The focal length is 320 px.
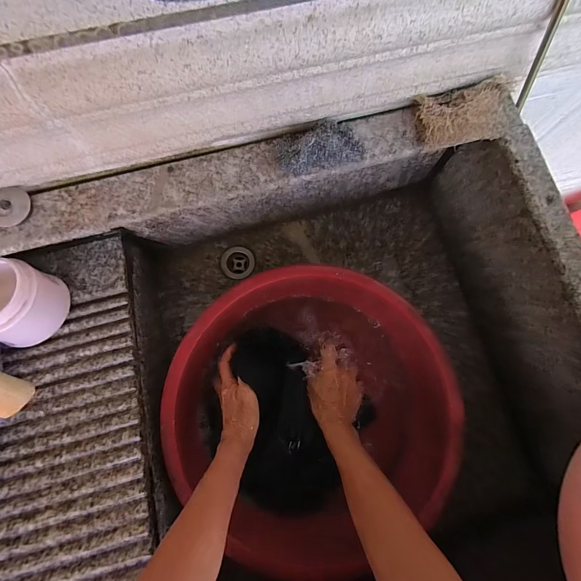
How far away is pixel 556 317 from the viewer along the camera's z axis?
398 millimetres

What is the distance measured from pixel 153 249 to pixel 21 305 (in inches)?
9.46

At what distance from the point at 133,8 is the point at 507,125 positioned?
0.394m

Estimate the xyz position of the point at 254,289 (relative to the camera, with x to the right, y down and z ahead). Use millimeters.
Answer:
(-51, -1, 452)

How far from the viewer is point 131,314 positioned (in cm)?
44.7

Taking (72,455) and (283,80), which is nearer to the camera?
(283,80)

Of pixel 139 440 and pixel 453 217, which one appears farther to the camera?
pixel 453 217

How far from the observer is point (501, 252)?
462 mm

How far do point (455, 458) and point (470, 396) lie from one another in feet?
0.567

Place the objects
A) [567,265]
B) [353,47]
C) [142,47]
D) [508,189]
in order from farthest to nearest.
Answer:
[508,189], [567,265], [353,47], [142,47]

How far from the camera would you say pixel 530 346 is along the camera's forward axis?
455 mm

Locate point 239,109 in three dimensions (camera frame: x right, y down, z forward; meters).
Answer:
(-0.053, -0.189, 0.336)

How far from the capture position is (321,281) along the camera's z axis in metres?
0.470

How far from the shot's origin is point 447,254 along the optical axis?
0.580 meters

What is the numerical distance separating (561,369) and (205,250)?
0.556m

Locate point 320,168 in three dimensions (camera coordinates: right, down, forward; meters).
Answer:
(0.036, -0.146, 0.385)

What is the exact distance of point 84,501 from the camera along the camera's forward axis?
364mm

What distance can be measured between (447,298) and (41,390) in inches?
24.29

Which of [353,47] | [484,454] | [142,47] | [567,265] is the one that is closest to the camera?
[142,47]

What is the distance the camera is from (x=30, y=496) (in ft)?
1.206

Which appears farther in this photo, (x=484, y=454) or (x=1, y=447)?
(x=484, y=454)

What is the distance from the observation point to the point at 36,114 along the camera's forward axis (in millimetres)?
268

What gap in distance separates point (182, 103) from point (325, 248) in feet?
1.108
